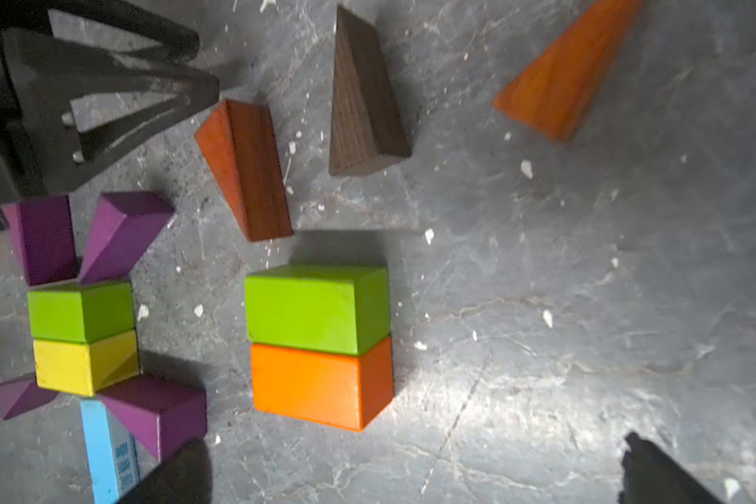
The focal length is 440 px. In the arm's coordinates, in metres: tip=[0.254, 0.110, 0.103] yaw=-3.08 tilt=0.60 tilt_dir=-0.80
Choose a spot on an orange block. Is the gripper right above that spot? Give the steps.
Orange block: at (324, 388)
Where the gripper would land: (521, 335)
Offset right in the image ≈ -0.078 m
Offset up in the image ≈ -0.022 m
Image right, in the arm's axes = (cos(yaw), sin(yaw)) = (cos(-3.08), sin(-3.08)) = (-0.998, -0.062)
Image up, in the arm's axes = (-sin(yaw), cos(yaw)) = (0.062, -0.998)
Move = offset right × image right + offset up × image up = -0.078 × (-0.998, -0.062) + (-0.022) × (0.062, -0.998) = (0.076, 0.027) m
New position = tip + move = (0.254, 0.110) + (0.076, 0.027) = (0.330, 0.137) m
Distance to move = √(0.076² + 0.027²) = 0.081 m
Lined up (within 0.02 m)? 0.081 ≥ 0.02, so no
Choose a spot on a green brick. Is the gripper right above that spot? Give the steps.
Green brick: at (315, 307)
Where the gripper would land: (521, 335)
Offset right in the image ≈ -0.082 m
Offset up in the image ≈ 0.010 m
Image right, in the arm's axes = (cos(yaw), sin(yaw)) = (cos(-3.08), sin(-3.08)) = (-0.998, -0.062)
Image up, in the arm's axes = (-sin(yaw), cos(yaw)) = (0.062, -0.998)
Move = offset right × image right + offset up × image up = -0.082 × (-0.998, -0.062) + 0.010 × (0.062, -0.998) = (0.082, -0.005) m
New position = tip + move = (0.254, 0.110) + (0.082, -0.005) = (0.336, 0.105) m
Distance to move = √(0.082² + (-0.005)²) = 0.082 m
Lined up (within 0.02 m)? 0.082 ≥ 0.02, so no
